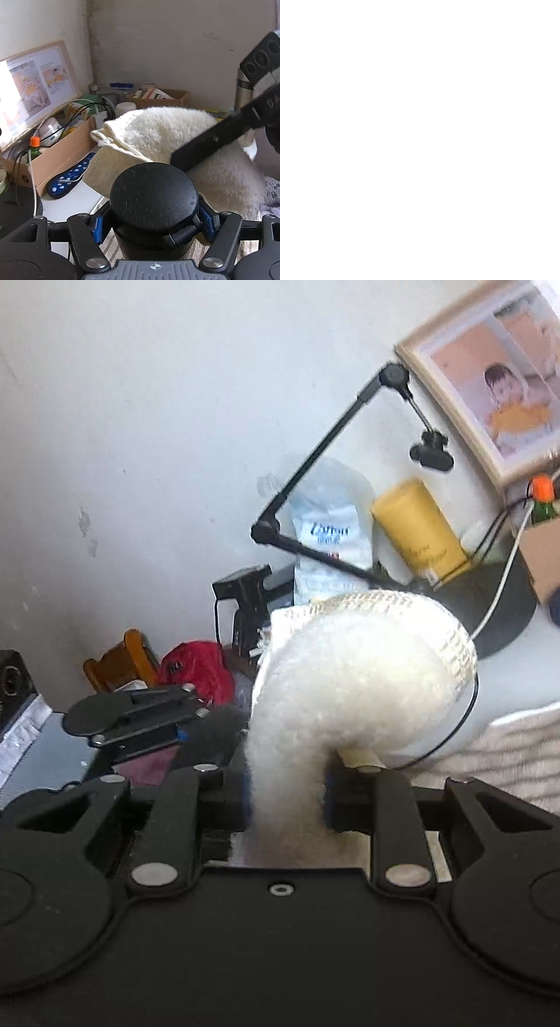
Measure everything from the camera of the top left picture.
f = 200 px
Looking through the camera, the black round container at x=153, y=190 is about 0.117 m away.
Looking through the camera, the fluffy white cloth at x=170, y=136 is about 0.160 m away.
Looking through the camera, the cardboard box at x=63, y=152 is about 0.483 m away.
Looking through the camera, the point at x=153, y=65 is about 0.698 m away.
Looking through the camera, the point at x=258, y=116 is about 0.121 m away.
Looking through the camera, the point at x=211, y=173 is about 0.146 m away.
